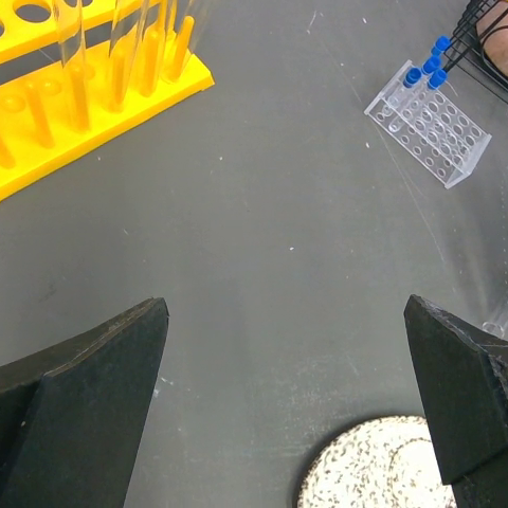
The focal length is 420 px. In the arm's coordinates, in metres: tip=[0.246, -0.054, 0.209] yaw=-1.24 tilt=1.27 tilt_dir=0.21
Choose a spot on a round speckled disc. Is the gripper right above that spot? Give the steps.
Round speckled disc: pixel (380, 465)
Going straight down, the gripper lands at: (200, 366)
Offset right in the picture ≈ 0.155 m
Offset up in the picture ≈ -0.074 m
Picture right, in the arm's axes = (cos(yaw), sin(yaw)) = (cos(-1.24), sin(-1.24)) = (0.325, -0.946)
Picture up, in the arm's axes = (-sin(yaw), cos(yaw)) = (0.946, 0.325)
Move = offset right · picture right + offset up · picture up = 0.155 · (0.325, -0.946) + (-0.074) · (0.946, 0.325) = (-0.020, -0.171) m
New position = tip + move = (0.246, -0.054) + (-0.020, -0.171) = (0.226, -0.225) m
Distance to move = √((-0.020)² + (-0.171)²) = 0.172 m
Lined up (within 0.02 m)? 0.172 ≥ 0.02, so no
